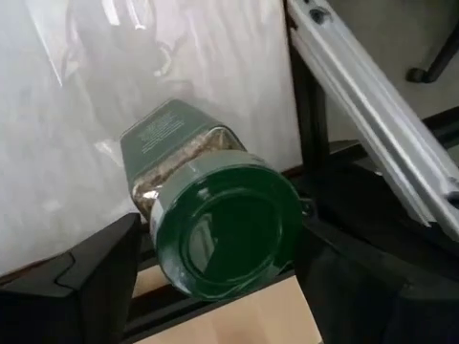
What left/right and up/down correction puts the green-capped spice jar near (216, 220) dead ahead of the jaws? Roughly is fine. About 2 mm to the left and 14 mm up.
